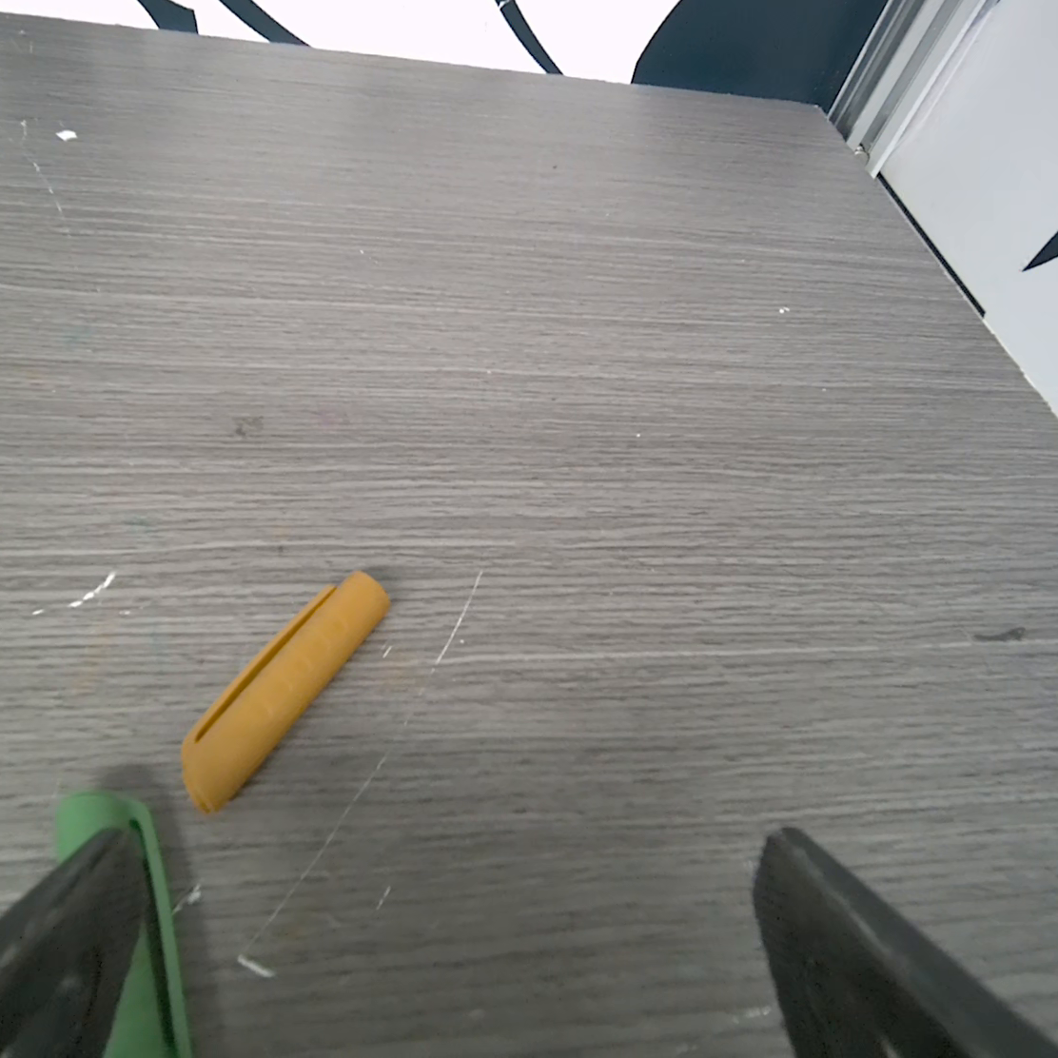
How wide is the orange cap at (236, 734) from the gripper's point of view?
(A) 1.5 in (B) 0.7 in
B
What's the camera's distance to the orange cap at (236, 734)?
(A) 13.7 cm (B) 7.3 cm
A
